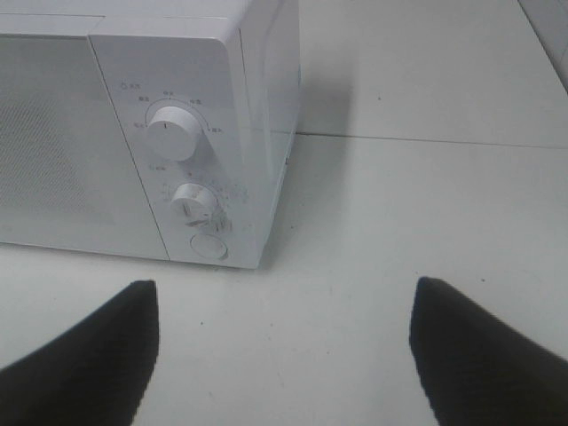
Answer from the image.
gap between jaw tips and the microwave at (222, 106)? Answer in cm.
=> The straight-line distance between the gripper tips and the microwave at (222, 106) is 21.5 cm.
